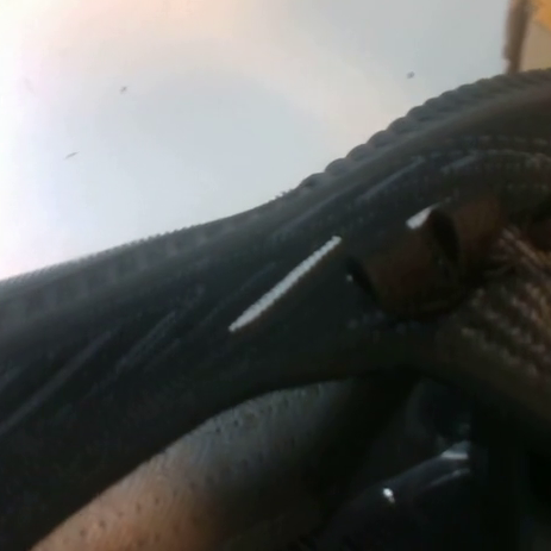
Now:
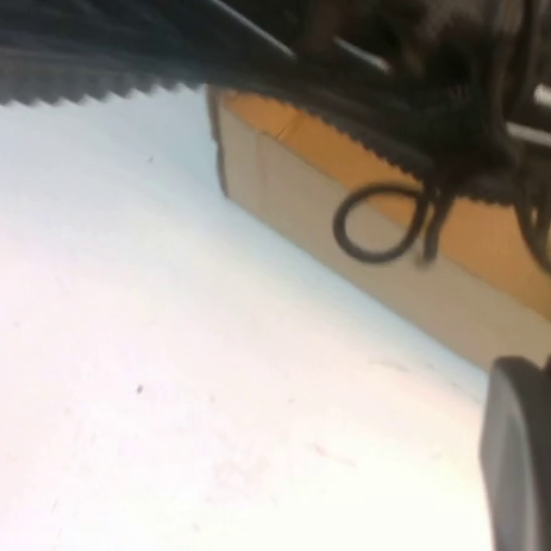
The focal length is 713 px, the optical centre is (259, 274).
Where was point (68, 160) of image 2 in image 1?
[304, 91]
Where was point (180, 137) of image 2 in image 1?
[448, 40]
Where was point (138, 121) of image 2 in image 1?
[389, 25]
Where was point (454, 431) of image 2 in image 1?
out of view
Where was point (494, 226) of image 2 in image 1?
out of view
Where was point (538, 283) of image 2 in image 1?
out of view
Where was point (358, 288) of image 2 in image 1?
out of view
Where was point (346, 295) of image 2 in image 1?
out of view
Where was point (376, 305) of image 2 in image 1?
out of view
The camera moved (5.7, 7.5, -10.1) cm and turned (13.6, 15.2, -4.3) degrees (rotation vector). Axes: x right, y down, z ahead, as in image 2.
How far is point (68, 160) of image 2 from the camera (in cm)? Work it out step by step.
Match in image 1: (304, 91)
Lens distortion: small
Without the rotation = (304, 91) rotated by (-13.6, -15.2, 4.3) degrees = (121, 260)
Parallax in y = 260 - 160 = 100 px
Pixels from centre = 260 - 274 = -14 px
Depth = (focal length * move down - pixels from centre * move ahead) / parallax = (713 * 7.5 - (-14) * (-10.1)) / 100 = (5347.5 - 141.4) / 100 = 5206.1 / 100 = 52.1 cm
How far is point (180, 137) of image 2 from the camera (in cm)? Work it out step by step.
Match in image 1: (448, 40)
Lens distortion: small
Without the rotation = (448, 40) rotated by (-13.6, -15.2, 4.3) degrees = (259, 229)
Parallax in y = 229 - 137 = 92 px
Pixels from centre = 229 - 274 = -45 px
Depth = (focal length * move down - pixels from centre * move ahead) / parallax = (713 * 7.5 - (-45) * (-10.1)) / 92 = (5347.5 - 454.5) / 92 = 4893 / 92 = 53.2 cm
